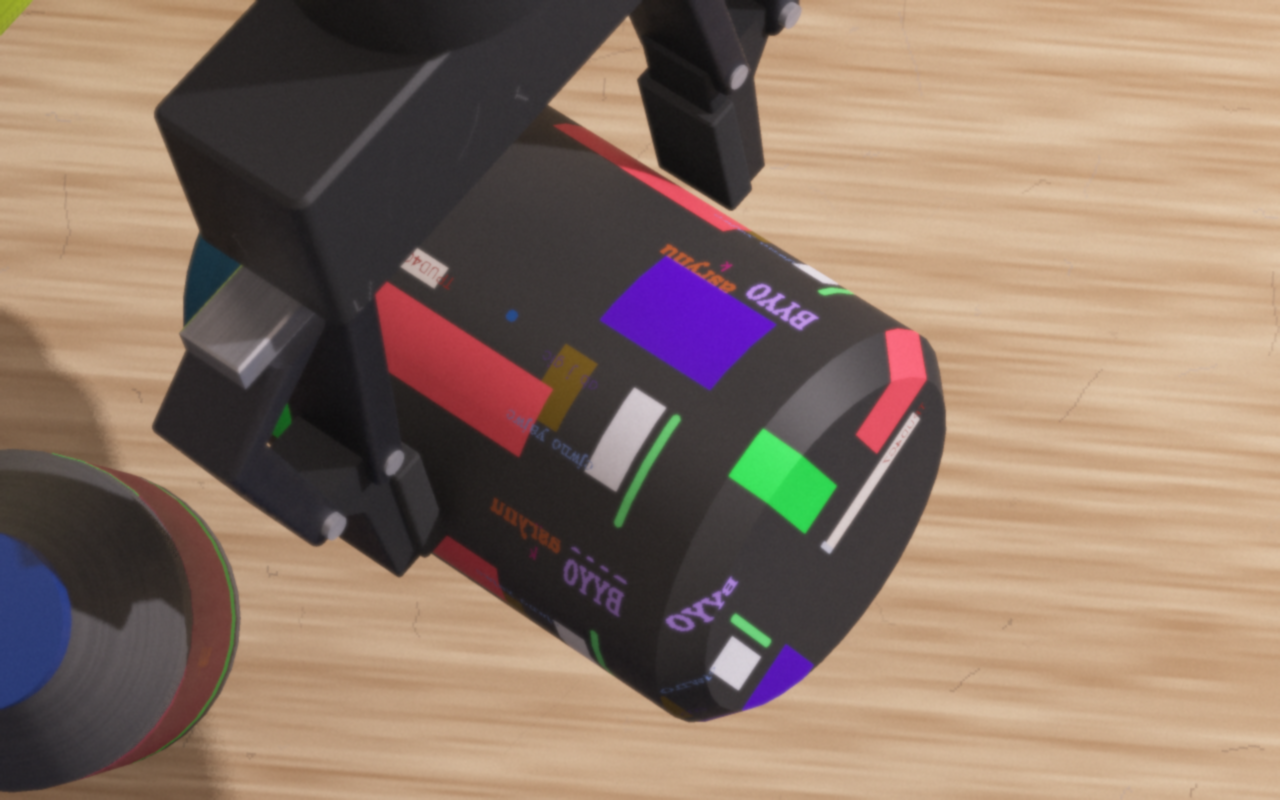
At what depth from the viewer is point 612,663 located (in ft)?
2.965

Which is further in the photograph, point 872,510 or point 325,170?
point 872,510

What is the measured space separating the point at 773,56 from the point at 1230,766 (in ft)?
0.549

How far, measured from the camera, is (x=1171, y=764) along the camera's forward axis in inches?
40.94

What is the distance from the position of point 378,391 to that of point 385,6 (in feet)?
0.289

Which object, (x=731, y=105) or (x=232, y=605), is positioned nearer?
(x=731, y=105)

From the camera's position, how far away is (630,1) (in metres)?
0.845

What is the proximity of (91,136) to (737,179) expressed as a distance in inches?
6.78

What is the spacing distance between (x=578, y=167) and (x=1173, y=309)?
175 mm

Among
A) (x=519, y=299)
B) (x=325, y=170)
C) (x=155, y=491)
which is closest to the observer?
(x=325, y=170)

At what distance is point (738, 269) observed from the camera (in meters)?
0.900

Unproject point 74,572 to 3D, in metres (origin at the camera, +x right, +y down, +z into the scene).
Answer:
(-0.095, 0.029, 0.882)

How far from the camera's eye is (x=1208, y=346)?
3.422 feet

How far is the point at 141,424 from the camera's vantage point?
104.3cm

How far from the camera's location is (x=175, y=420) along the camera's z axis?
842 mm

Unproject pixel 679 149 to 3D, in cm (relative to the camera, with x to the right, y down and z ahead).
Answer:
(0.7, -4.4, 92.8)

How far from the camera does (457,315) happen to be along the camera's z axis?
2.950 ft
